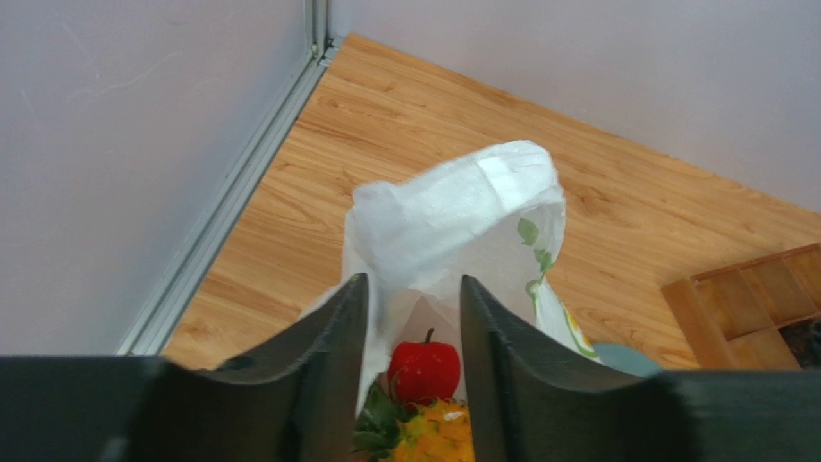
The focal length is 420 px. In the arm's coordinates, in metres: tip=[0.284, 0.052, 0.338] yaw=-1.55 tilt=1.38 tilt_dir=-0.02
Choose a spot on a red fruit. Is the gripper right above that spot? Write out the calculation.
Red fruit: pixel (426, 369)
Spot straight below the gripper: (414, 287)
Error right in the image: about 0.059 m
Error up in the image: about 0.021 m (as if seen from straight overhead; perspective puts the point's pixel below the landing spot)
Image right, in the arm's axes = (cos(yaw), sin(yaw)) = (cos(-1.55), sin(-1.55)) = (0.021, -1.000)
Image up, in the arm's axes = (-sin(yaw), cos(yaw)) = (1.000, 0.021)
Move = error right * image right + error up * image up = 0.059 * (0.021, -1.000) + 0.021 * (1.000, 0.021) = (0.022, -0.059) m
Goal = tip + move = (0.284, 0.052) + (0.022, -0.059) = (0.306, -0.007) m
Distance to move = sqrt(0.022^2 + (-0.059)^2) = 0.063 m
Lined up (within 0.02 m)? 0.063 >= 0.02, so no
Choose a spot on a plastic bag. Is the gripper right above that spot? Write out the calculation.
Plastic bag: pixel (469, 220)
Spot straight below the gripper: (414, 287)
Error right in the image: about 0.015 m
Error up in the image: about 0.021 m
Image right, in the arm's axes = (cos(yaw), sin(yaw)) = (cos(-1.55), sin(-1.55)) = (0.021, -1.000)
Image up, in the arm's axes = (-sin(yaw), cos(yaw)) = (1.000, 0.021)
Move = error right * image right + error up * image up = 0.015 * (0.021, -1.000) + 0.021 * (1.000, 0.021) = (0.021, -0.015) m
Goal = tip + move = (0.284, 0.052) + (0.021, -0.015) = (0.305, 0.037) m
Distance to move = sqrt(0.021^2 + (-0.015)^2) = 0.026 m
Lined up (within 0.02 m)? 0.026 >= 0.02, so no
